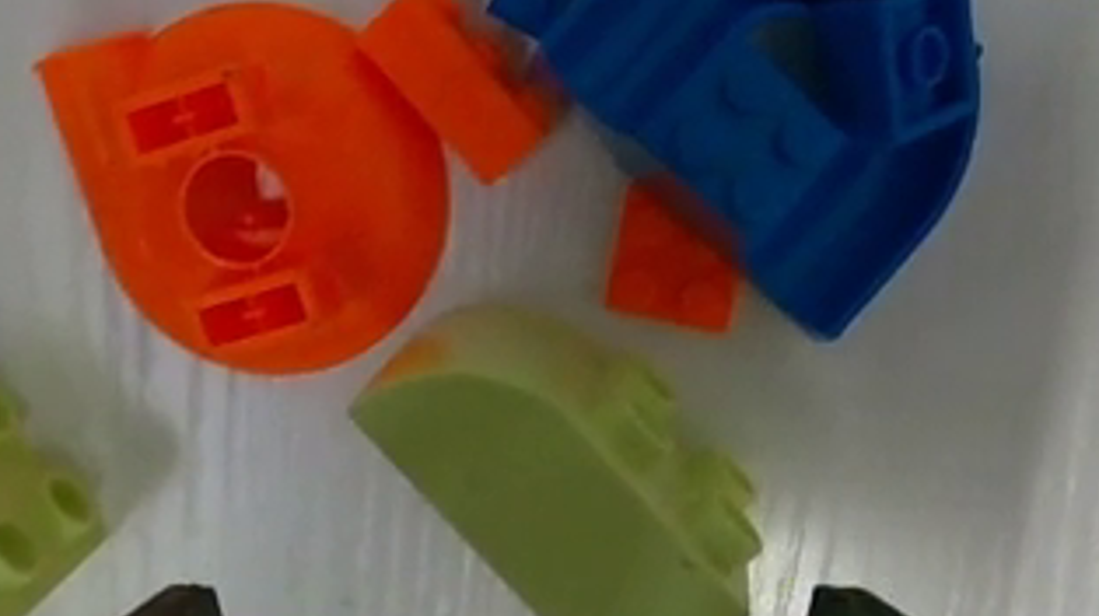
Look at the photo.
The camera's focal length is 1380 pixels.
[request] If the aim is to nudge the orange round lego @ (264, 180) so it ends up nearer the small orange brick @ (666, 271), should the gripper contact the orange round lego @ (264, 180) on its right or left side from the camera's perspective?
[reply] Left.
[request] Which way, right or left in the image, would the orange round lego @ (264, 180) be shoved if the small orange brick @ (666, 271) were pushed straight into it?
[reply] Left.
